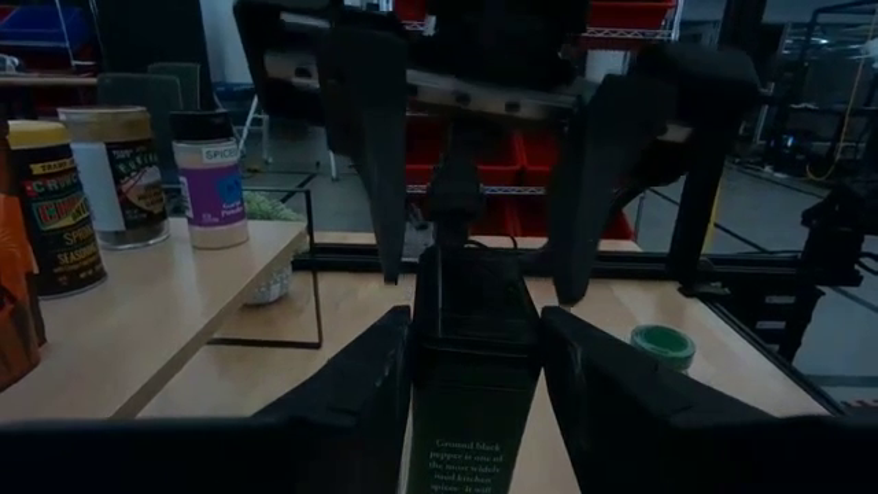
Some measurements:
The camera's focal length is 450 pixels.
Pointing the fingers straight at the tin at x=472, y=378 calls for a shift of 3 mm left and 3 mm down.
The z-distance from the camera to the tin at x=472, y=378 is 96 mm.
